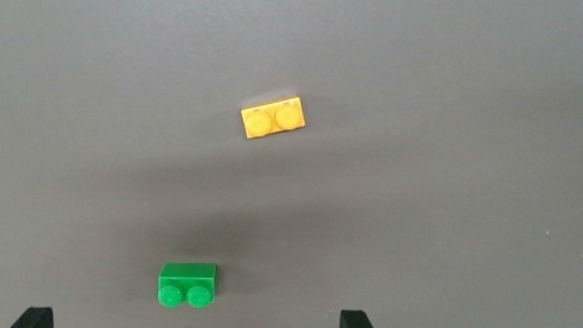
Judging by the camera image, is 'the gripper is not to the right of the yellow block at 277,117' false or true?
true
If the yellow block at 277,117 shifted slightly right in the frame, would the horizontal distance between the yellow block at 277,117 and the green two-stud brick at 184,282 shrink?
no
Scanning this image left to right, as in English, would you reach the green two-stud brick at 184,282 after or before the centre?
before
